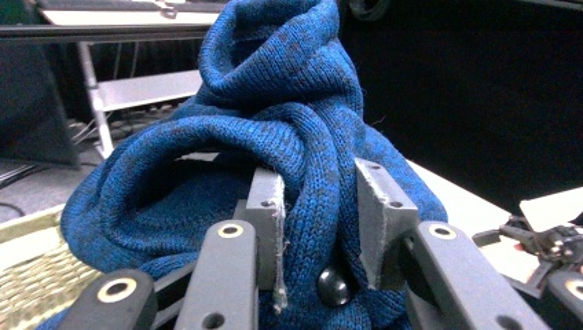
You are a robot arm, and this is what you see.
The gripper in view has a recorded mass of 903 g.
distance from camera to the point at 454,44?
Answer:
81.7 cm
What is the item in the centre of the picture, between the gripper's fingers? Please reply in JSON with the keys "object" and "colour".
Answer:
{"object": "knitted fabric item", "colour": "blue"}
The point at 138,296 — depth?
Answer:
5.3 cm
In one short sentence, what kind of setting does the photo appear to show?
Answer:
The photo appears to show an indoor workspace with tables and equipment.
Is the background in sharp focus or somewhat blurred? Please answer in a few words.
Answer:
Somewhat blurred
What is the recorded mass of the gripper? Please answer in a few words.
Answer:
903 g
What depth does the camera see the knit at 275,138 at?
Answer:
9.3 cm
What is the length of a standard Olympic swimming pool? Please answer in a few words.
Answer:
50 metres
